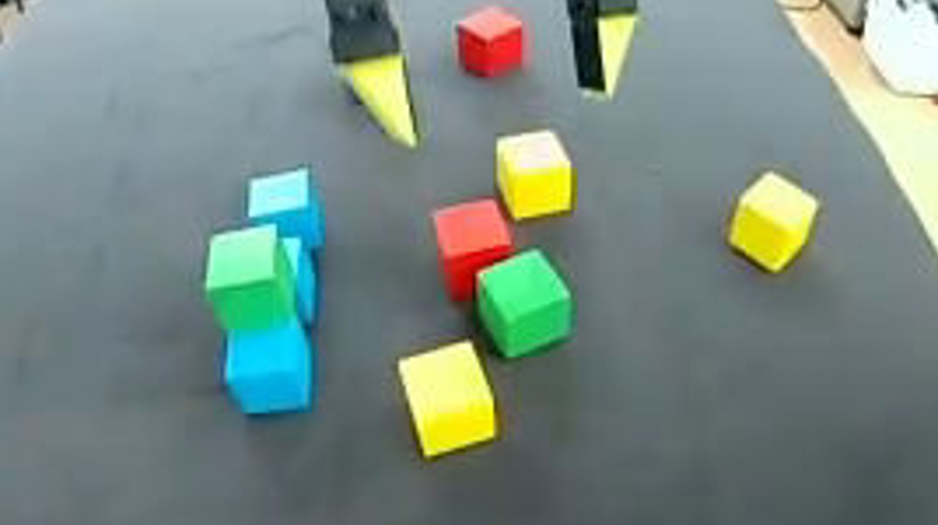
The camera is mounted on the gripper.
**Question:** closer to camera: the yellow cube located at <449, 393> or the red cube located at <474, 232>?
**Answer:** yellow cube

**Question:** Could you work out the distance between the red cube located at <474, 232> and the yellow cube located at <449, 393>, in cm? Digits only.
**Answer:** 8.4

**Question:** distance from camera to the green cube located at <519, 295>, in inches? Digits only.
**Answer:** 12.1

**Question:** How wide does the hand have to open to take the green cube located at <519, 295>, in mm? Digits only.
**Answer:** 37

